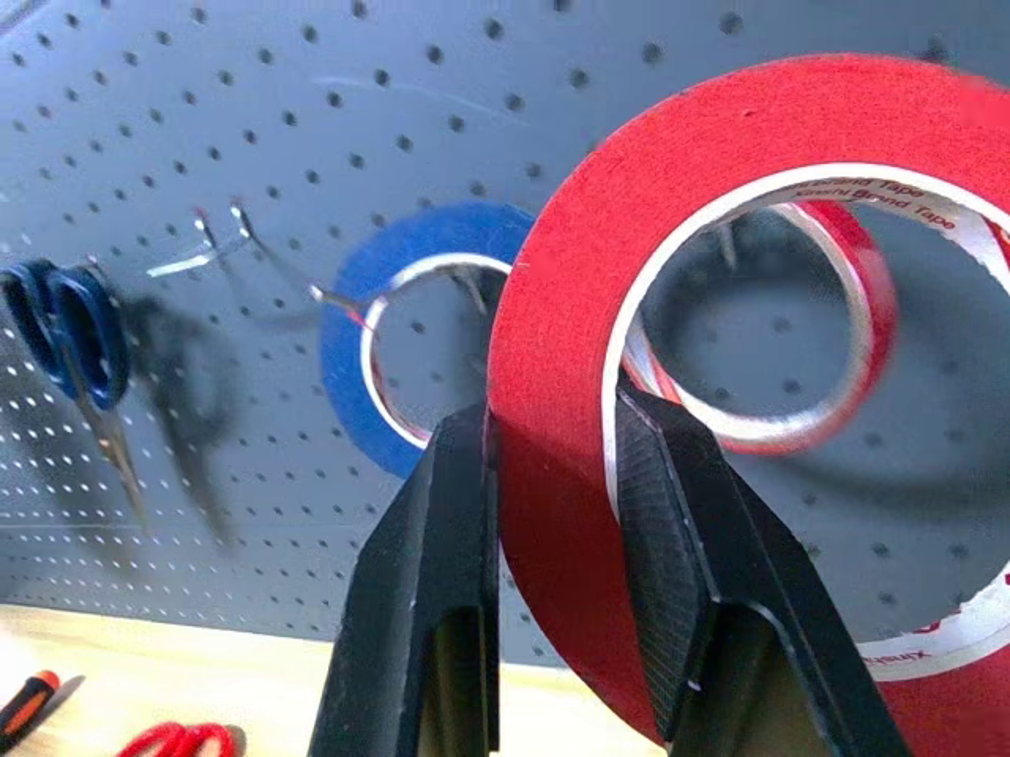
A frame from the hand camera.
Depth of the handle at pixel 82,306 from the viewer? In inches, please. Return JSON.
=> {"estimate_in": 12.7}
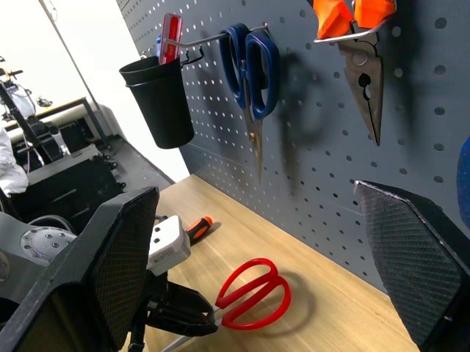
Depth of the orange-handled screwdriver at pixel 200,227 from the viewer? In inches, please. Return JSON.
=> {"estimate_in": 19.8}
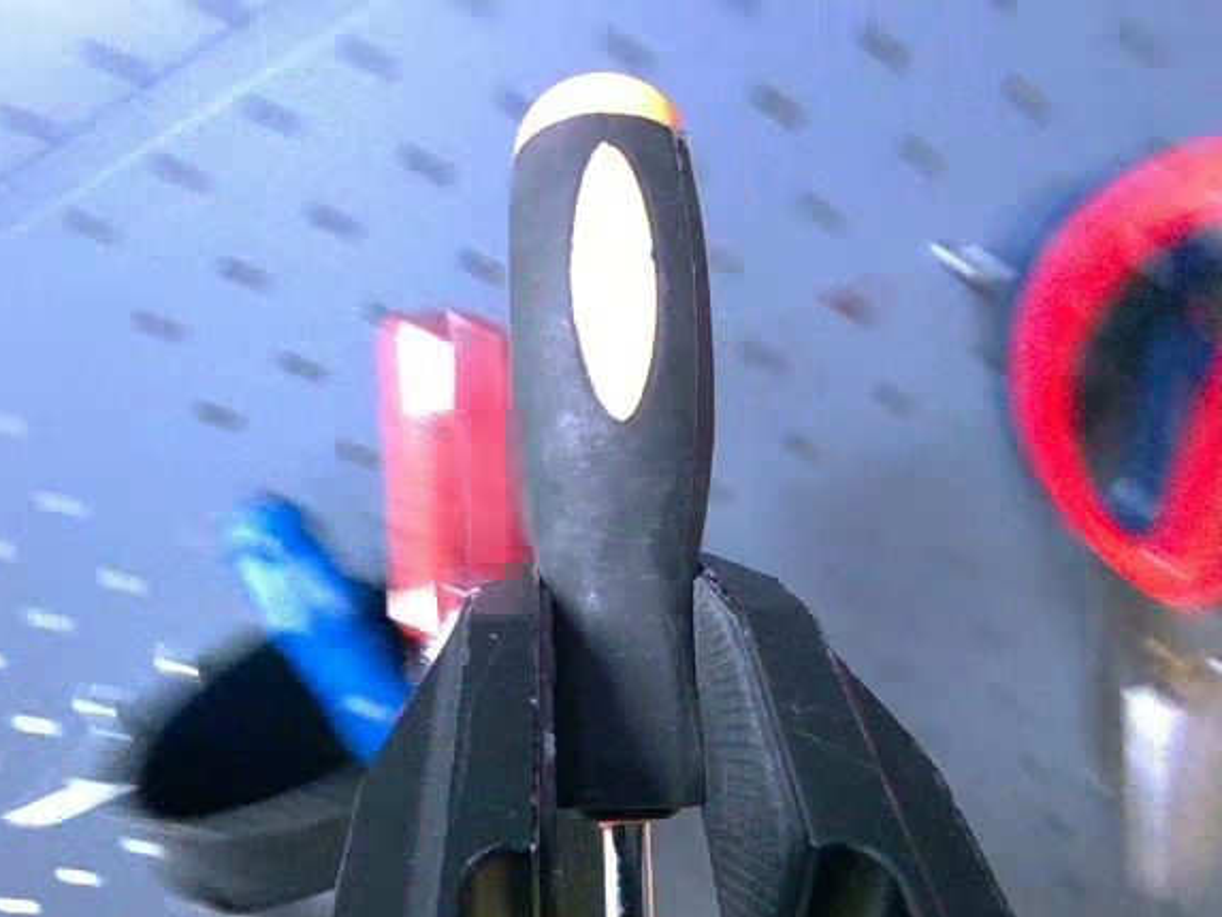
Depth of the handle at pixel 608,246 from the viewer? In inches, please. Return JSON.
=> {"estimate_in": 3.6}
